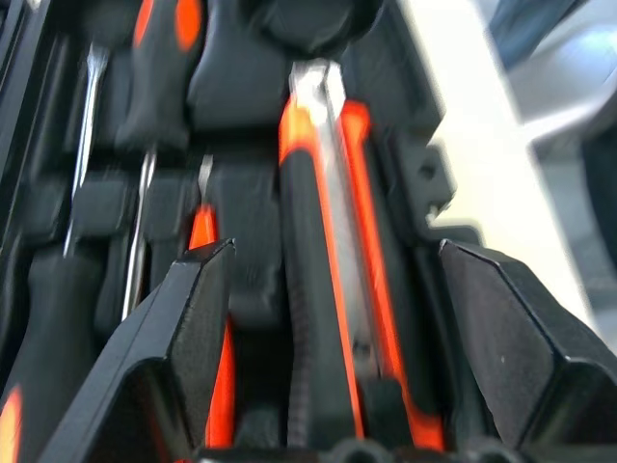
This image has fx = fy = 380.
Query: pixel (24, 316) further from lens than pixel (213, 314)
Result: Yes.
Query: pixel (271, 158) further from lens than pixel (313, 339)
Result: Yes.
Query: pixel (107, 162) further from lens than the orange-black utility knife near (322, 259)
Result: Yes.
